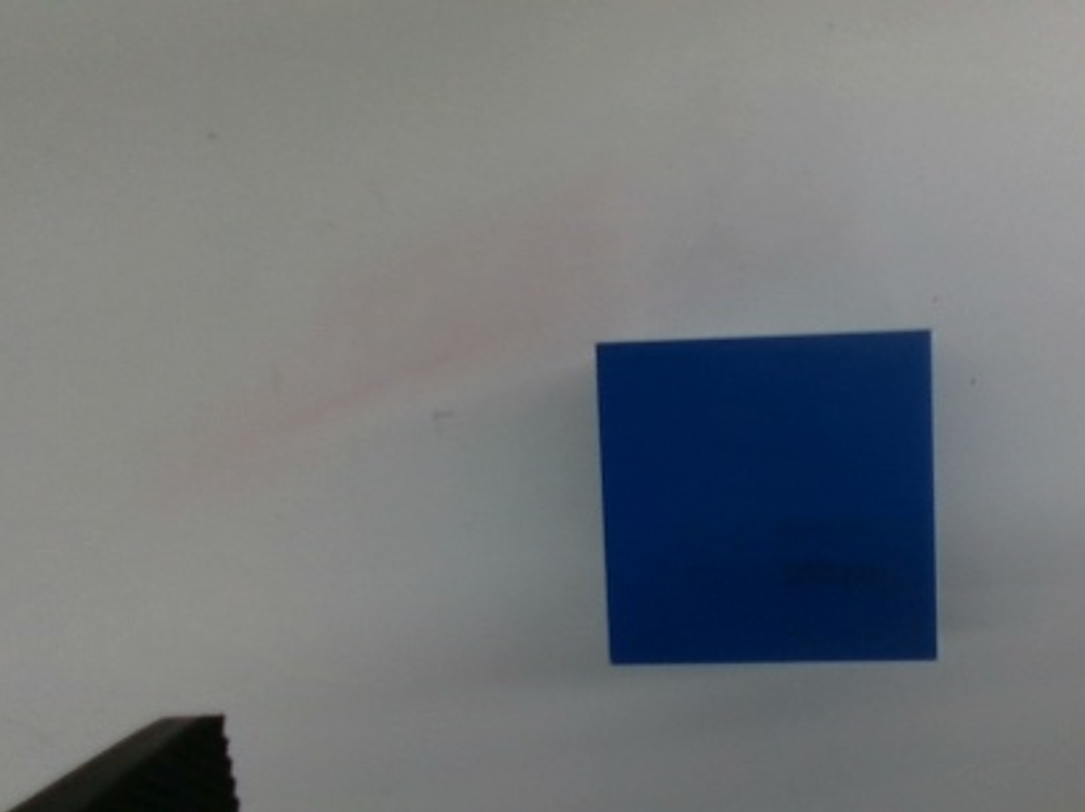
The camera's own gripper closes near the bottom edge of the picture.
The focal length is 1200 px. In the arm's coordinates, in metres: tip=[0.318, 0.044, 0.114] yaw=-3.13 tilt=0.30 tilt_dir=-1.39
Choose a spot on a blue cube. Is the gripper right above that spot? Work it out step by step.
Blue cube: at (765, 433)
Going straight down, the gripper lands at: (751, 686)
Error right in the image ≈ 0.001 m
Error up in the image ≈ 0.036 m
Image right, in the arm's axes = (cos(yaw), sin(yaw)) = (cos(-3.13), sin(-3.13)) = (-1.000, -0.012)
Image up, in the arm's axes = (-sin(yaw), cos(yaw)) = (0.012, -1.000)
Move = error right × image right + error up × image up = 0.001 × (-1.000, -0.012) + 0.036 × (0.012, -1.000) = (-0.001, -0.036) m
Target = tip + move = (0.318, 0.044) + (-0.001, -0.036) = (0.317, 0.008) m
Length of the move = √((-0.001)² + (-0.036)²) = 0.036 m
Lined up (within 0.02 m)? 0.036 ≥ 0.02, so no
